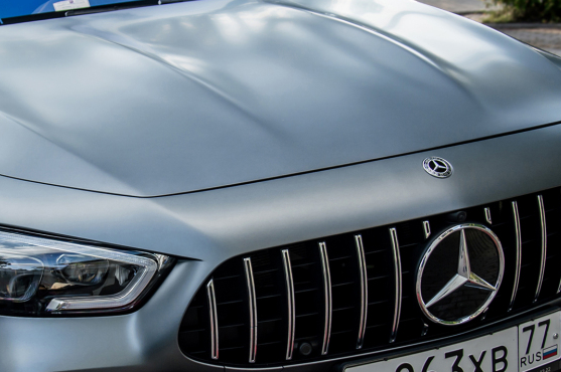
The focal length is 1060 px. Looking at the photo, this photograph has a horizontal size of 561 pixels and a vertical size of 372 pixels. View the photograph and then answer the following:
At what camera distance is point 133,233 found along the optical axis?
2380 mm

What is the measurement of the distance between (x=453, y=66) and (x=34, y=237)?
1.37 meters

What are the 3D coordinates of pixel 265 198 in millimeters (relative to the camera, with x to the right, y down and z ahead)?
(-36, 30, 2488)

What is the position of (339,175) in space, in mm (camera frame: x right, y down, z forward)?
(140, -24, 2584)

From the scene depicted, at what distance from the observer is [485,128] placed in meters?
2.84

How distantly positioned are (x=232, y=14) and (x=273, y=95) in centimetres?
82

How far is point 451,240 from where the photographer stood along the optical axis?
8.53ft

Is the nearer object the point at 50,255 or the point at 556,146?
the point at 50,255

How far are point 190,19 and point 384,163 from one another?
1.18 metres

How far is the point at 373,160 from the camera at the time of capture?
2646mm

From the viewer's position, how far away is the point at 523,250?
8.92ft

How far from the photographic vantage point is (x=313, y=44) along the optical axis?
128 inches

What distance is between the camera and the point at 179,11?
368 cm

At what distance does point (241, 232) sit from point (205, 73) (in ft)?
2.46

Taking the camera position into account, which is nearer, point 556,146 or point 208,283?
point 208,283

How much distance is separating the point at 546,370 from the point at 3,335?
138 cm

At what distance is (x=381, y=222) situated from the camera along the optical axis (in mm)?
2513

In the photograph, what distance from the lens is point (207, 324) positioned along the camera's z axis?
239cm

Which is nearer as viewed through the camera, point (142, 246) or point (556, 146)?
point (142, 246)

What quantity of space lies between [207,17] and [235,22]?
12cm

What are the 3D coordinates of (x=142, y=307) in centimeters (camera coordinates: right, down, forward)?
(-31, 27, 236)
